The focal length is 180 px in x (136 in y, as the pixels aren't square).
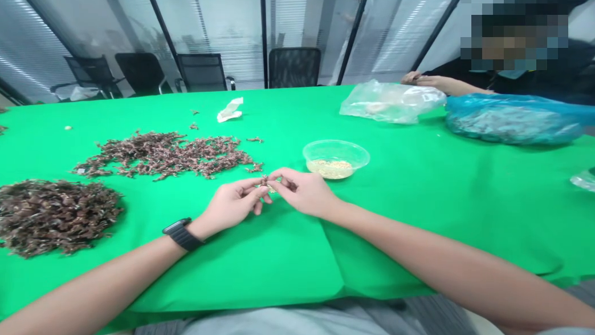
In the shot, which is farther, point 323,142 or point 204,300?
point 323,142

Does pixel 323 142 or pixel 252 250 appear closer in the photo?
pixel 252 250

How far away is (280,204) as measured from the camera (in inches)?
13.32

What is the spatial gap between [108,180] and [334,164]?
552 millimetres

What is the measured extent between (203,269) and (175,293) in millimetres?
47

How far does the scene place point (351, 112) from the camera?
0.736 m

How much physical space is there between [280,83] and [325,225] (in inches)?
64.32

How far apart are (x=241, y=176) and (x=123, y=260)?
27.5cm

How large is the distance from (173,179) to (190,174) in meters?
0.042

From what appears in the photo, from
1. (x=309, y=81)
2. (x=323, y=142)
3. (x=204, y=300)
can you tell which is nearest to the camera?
(x=204, y=300)

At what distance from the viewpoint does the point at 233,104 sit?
0.671 metres

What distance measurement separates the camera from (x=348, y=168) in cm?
45.1

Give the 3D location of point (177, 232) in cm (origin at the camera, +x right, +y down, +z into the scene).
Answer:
(-16.5, 11.9, 21.6)

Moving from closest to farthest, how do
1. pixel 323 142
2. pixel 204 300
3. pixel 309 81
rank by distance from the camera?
pixel 204 300 → pixel 323 142 → pixel 309 81

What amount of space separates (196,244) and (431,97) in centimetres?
79.9

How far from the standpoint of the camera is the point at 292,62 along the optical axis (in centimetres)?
145.7

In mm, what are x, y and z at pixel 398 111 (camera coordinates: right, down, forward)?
(331, -248, 695)

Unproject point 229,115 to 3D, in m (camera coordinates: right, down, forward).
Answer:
(-0.265, -0.272, 0.689)

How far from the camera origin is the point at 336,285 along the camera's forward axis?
0.239 m

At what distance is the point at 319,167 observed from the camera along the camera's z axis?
45.1 centimetres

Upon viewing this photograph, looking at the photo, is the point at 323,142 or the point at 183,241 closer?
the point at 183,241

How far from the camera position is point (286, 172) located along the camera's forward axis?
11.53 inches

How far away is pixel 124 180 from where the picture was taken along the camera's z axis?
36.0cm
